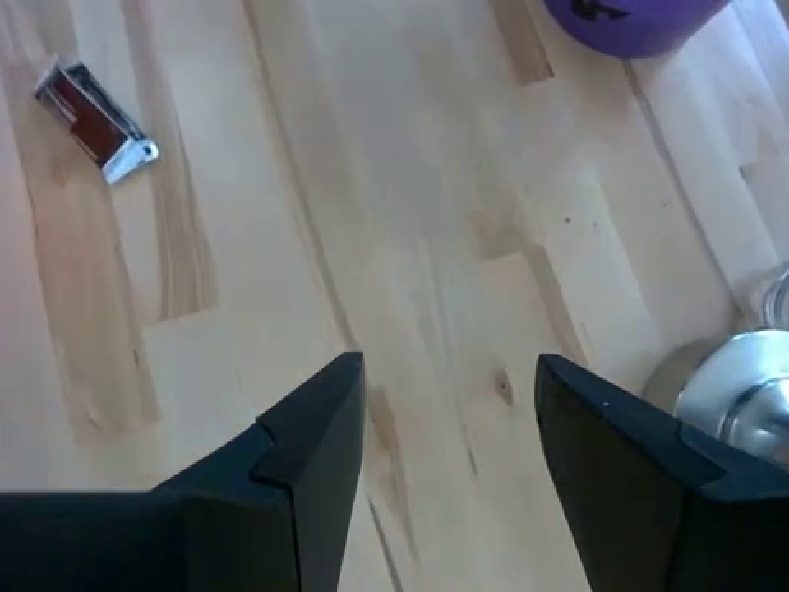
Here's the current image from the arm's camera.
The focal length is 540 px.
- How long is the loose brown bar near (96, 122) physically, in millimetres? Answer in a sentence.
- At full length, the loose brown bar near (96, 122) measures close to 74 mm.
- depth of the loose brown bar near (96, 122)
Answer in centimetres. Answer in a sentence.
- The distance from the camera to the loose brown bar near (96, 122) is 28.4 cm.
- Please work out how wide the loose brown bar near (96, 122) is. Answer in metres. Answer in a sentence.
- The loose brown bar near (96, 122) measures 0.028 m across.
